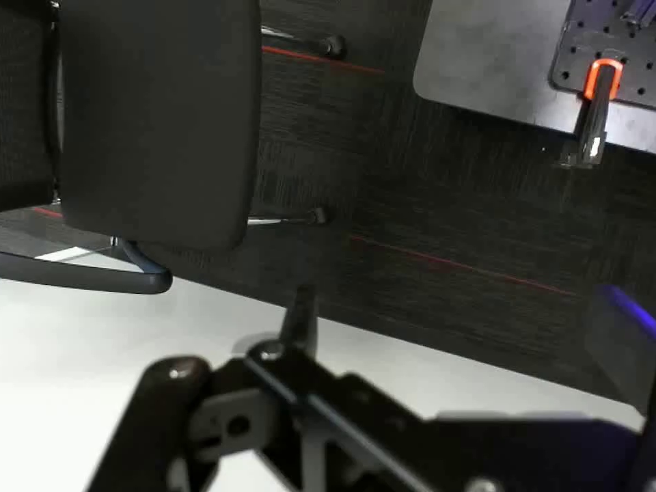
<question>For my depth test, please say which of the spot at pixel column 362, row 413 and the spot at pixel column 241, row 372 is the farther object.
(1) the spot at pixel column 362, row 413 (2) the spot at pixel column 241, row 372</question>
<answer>2</answer>
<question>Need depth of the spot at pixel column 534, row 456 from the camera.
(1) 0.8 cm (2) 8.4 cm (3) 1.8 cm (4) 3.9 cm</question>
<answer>2</answer>
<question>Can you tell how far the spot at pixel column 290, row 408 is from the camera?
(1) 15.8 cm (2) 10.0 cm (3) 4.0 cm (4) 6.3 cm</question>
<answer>2</answer>
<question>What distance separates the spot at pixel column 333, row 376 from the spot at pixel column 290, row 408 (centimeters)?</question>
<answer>1.1 cm</answer>
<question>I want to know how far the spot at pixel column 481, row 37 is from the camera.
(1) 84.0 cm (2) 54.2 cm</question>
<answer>2</answer>
